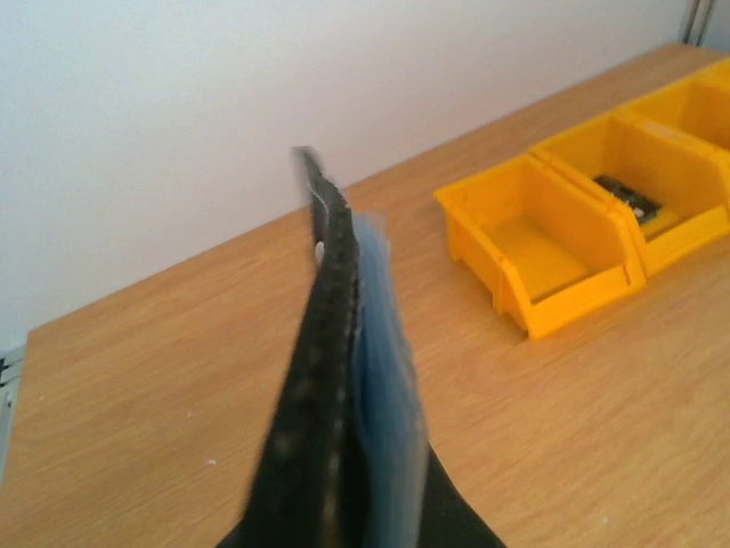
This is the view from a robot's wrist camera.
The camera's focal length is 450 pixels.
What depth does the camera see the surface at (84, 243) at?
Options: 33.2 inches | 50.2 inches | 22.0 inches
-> 22.0 inches
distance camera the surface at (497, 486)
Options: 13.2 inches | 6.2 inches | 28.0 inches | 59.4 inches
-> 13.2 inches
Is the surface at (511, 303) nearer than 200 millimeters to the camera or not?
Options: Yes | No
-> No
